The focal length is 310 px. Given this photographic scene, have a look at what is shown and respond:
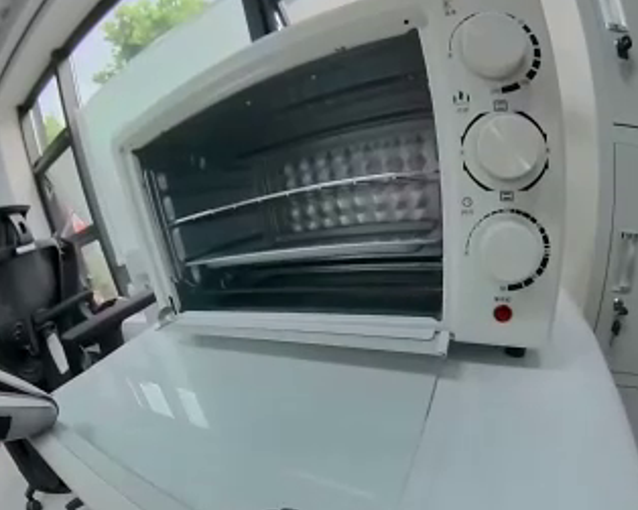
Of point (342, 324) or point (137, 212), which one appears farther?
point (137, 212)

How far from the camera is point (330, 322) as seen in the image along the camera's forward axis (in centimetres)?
27.9

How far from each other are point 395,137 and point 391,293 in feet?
0.801

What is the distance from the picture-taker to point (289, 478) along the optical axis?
145 mm

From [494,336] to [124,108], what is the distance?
2.294 metres

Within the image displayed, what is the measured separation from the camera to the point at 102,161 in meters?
1.972

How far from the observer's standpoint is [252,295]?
1.279 ft

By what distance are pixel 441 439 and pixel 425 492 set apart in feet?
0.140

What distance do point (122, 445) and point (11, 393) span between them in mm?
97

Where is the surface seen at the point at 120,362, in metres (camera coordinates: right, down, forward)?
(-0.268, 0.130, 0.345)

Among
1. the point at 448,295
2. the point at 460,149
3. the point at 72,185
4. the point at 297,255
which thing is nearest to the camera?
the point at 460,149

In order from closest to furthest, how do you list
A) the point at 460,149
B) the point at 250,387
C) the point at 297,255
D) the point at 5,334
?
the point at 460,149
the point at 250,387
the point at 297,255
the point at 5,334

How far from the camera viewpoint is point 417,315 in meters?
0.255

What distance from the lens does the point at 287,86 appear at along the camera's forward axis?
27.2 centimetres

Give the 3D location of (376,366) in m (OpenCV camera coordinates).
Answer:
(0.053, 0.097, 0.260)

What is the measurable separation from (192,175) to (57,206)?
9.691 ft

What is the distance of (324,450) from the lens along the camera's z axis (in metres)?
0.166

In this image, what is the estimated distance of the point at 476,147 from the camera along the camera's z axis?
0.622 feet

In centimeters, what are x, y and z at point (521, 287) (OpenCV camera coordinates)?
(13.5, 1.4, 19.2)

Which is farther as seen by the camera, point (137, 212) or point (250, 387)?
point (137, 212)

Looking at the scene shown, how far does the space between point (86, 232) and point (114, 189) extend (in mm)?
612

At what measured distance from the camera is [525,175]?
178mm

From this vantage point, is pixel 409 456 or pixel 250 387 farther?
pixel 250 387
